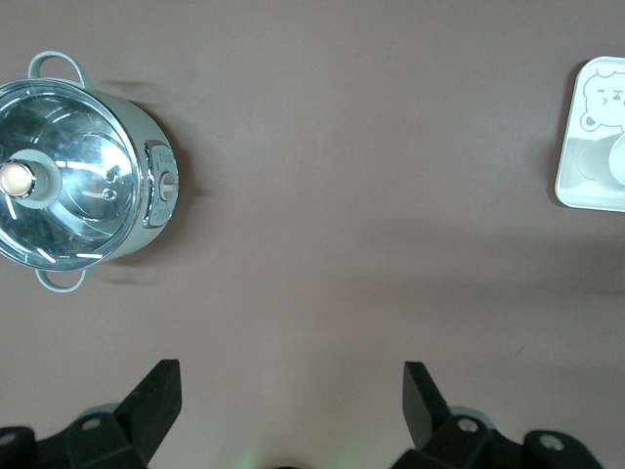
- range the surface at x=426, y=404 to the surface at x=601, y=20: 0.687 m
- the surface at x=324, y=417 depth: 0.669 m
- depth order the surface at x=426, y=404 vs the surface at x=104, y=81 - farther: the surface at x=104, y=81
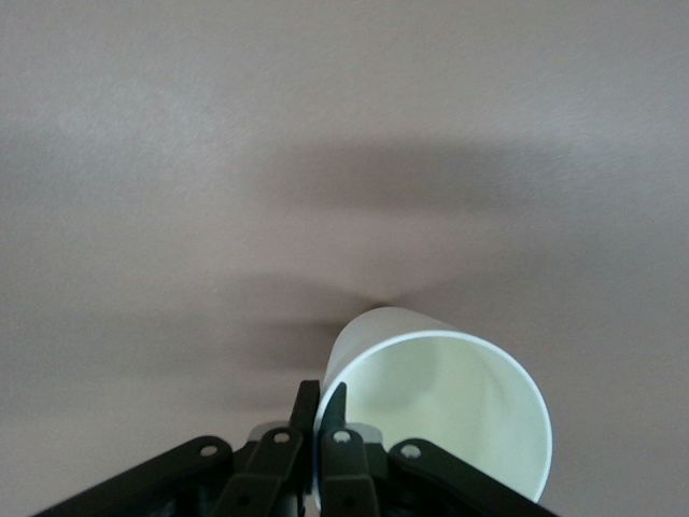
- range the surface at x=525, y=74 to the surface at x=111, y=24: 0.185 m
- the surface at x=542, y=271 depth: 0.219 m
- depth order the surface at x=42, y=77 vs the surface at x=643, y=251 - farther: the surface at x=643, y=251
